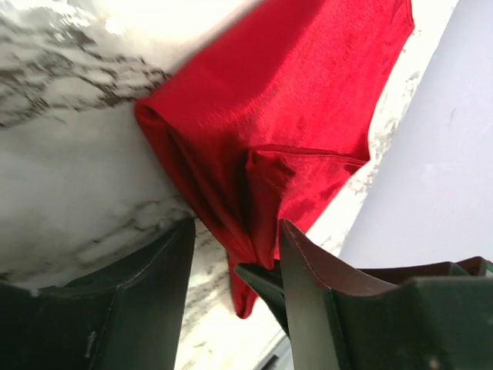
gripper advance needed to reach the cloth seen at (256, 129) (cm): 3.2
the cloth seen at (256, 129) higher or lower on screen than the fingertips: higher
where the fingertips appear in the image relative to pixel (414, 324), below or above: above
